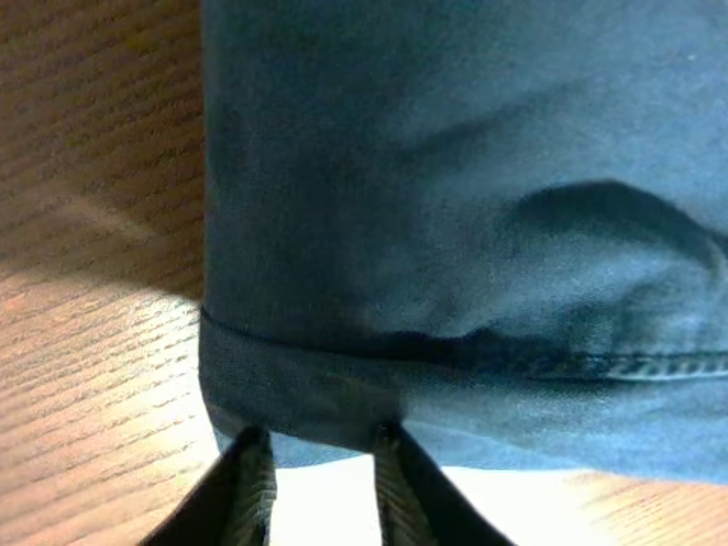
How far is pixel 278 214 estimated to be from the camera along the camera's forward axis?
10.5cm

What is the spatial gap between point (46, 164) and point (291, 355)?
66 millimetres

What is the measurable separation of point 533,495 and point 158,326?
14.7 centimetres

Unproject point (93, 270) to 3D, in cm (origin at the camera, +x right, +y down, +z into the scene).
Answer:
(-6.1, -0.1, 10.6)

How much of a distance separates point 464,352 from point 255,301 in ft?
0.174

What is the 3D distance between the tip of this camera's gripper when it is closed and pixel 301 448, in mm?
33

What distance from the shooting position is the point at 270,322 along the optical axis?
0.113m

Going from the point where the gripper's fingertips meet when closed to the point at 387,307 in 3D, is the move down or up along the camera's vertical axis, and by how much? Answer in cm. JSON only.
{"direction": "up", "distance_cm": 2.6}

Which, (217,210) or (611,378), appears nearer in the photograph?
(217,210)

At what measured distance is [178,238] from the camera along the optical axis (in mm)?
108

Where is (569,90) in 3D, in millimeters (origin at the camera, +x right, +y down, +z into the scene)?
(45, -40, 111)

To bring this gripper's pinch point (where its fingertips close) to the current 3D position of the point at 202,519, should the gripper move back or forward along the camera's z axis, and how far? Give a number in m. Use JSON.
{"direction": "back", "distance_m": 0.038}

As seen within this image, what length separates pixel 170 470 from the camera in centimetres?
13.3

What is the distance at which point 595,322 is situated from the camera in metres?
0.131

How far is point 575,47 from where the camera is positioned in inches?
4.23

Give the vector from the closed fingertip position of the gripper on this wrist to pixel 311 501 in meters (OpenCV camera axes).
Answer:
(-0.008, 0.038, 0.059)

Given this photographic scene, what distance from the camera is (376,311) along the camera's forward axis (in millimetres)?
116

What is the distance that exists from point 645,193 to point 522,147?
0.038 metres

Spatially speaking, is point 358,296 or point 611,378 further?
point 611,378

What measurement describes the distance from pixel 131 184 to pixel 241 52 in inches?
1.42

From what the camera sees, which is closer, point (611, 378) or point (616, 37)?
point (616, 37)

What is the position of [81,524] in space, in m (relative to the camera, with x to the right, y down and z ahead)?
(-0.080, 0.071, 0.132)

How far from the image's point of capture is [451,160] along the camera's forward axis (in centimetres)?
10.9

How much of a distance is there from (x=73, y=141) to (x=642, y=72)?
4.86 inches

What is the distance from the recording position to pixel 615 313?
131 mm
